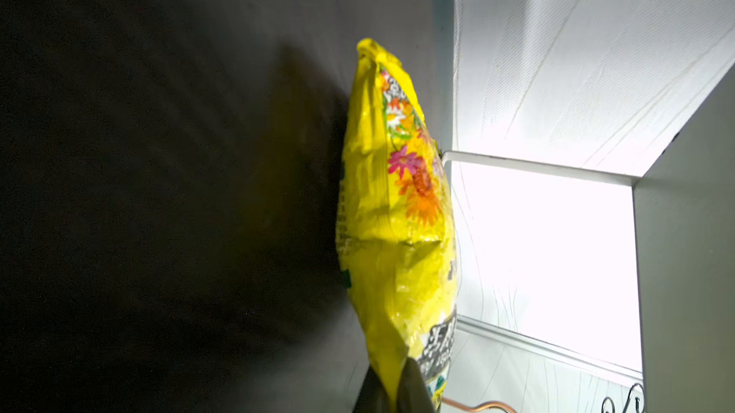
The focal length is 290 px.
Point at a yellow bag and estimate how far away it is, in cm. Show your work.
Position in the image: (395, 214)
Opposite edges: (391, 55), (399, 379)
Size in the image = √((399 − 391)² + (379 − 55)²) = 324 px
Real size ≈ 8.9 cm
Distance = focal length × real size ÷ size in the image = 290 × 8.9 ÷ 324 = 8.0 cm
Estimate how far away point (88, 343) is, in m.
0.046
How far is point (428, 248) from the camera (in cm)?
8.1
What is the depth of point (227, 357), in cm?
7.4
